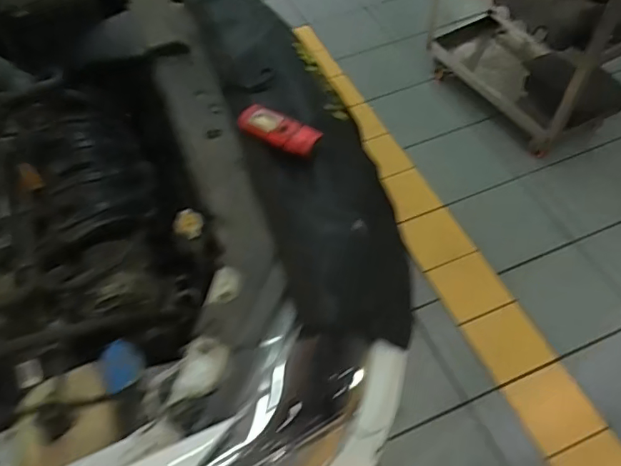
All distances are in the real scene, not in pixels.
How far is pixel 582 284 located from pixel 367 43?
149.3 centimetres

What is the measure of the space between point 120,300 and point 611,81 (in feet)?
6.173

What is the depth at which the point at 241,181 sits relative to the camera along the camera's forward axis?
2.818ft

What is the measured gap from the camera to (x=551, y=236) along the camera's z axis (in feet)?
6.079

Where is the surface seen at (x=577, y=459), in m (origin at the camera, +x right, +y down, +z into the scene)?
(0.704, 0.600, 1.358)

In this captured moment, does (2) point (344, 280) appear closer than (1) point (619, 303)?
Yes

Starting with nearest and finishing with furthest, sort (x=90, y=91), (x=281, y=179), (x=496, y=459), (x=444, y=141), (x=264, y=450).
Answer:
(x=264, y=450), (x=281, y=179), (x=90, y=91), (x=496, y=459), (x=444, y=141)

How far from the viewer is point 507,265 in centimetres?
189.2

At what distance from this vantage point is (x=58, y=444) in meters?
0.606

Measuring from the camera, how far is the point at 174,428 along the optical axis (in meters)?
0.610

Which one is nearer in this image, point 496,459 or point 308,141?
point 308,141

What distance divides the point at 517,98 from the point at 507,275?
77.2cm

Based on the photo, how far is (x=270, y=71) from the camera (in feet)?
3.354

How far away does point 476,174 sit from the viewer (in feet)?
6.399

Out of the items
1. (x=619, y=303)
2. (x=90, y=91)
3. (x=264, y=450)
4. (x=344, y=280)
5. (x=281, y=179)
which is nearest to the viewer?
(x=264, y=450)

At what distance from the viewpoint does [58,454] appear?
0.607m

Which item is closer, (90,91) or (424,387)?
(90,91)

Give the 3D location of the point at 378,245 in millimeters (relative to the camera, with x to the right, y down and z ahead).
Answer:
(111, 21, 837)

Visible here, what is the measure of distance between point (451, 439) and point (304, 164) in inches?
34.36

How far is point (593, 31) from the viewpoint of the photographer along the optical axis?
150.5 centimetres

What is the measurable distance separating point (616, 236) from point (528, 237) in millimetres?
288

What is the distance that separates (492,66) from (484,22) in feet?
0.670

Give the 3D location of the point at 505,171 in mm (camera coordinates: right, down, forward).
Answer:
(744, -236, 1957)
